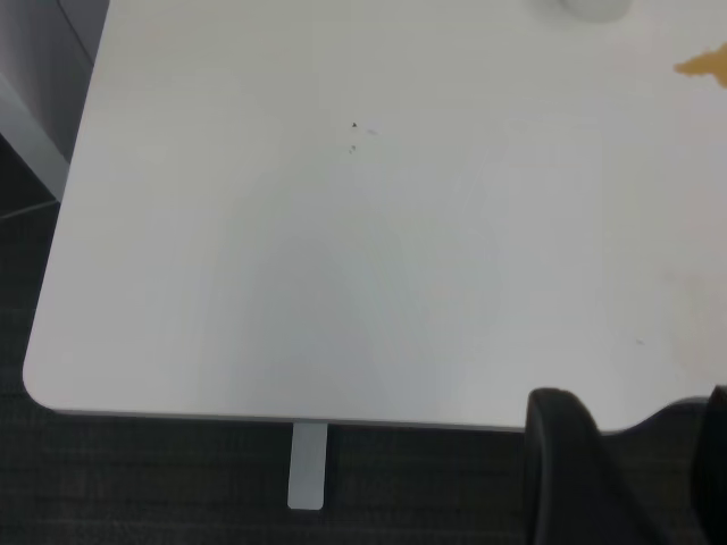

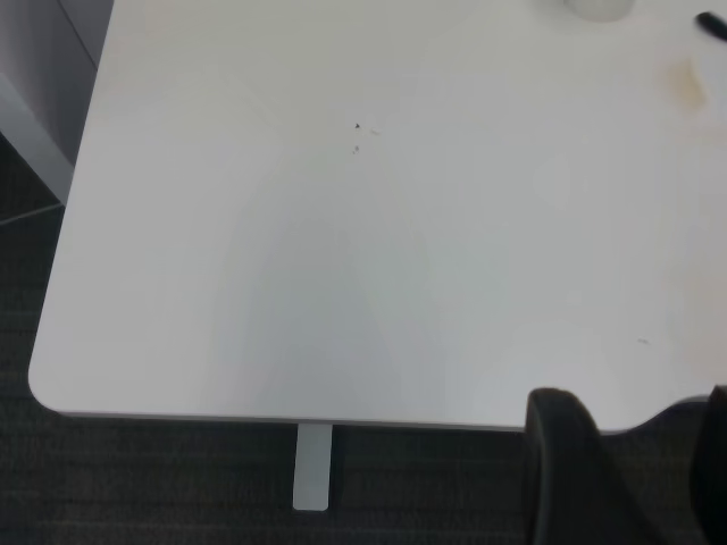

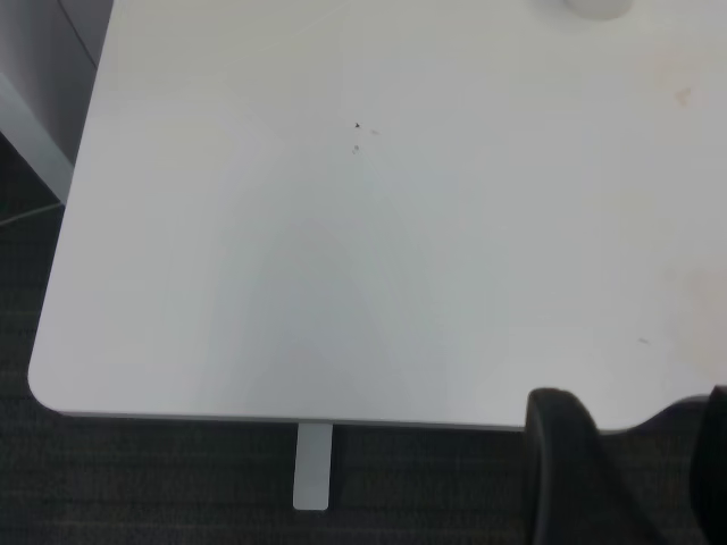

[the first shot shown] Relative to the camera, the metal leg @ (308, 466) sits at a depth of 1288 mm.
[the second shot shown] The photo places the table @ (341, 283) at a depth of 509 mm.
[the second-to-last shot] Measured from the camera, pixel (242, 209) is 535 mm away.
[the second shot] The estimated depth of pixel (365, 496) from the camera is 1288 mm.
